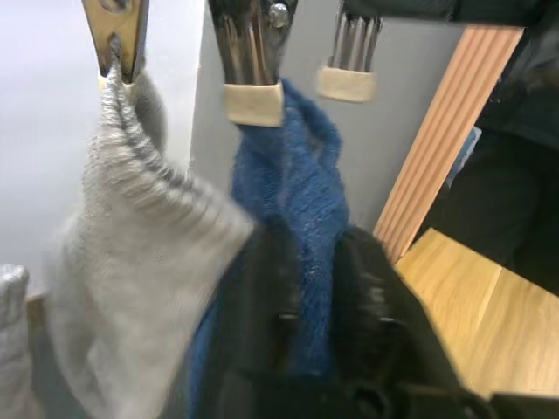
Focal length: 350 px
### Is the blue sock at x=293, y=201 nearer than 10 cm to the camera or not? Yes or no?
Yes

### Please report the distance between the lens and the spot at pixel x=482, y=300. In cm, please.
31.5 cm.

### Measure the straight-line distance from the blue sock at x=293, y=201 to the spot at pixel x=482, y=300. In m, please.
About 0.309 m apart.

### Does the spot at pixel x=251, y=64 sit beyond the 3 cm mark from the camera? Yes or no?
Yes

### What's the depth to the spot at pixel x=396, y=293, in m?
Around 0.068 m.

